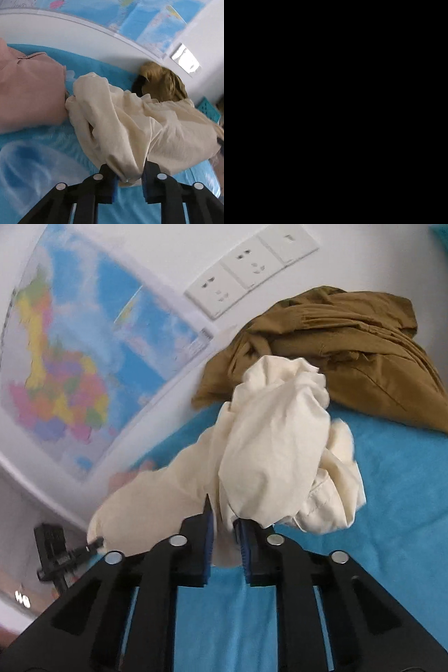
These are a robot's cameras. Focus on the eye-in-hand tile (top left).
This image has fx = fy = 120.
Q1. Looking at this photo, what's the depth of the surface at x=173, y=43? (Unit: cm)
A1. 37.0 centimetres from the camera.

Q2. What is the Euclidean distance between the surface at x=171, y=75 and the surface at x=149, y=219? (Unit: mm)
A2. They're about 513 millimetres apart.

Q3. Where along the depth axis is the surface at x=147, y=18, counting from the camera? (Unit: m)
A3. It's roughly 0.281 metres from the lens.

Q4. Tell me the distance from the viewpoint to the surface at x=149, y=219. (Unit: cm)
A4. 16.1 centimetres, roughly.

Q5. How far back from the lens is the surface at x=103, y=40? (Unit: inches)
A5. About 12.8 inches.

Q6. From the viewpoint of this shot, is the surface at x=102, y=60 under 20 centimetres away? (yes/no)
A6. No.

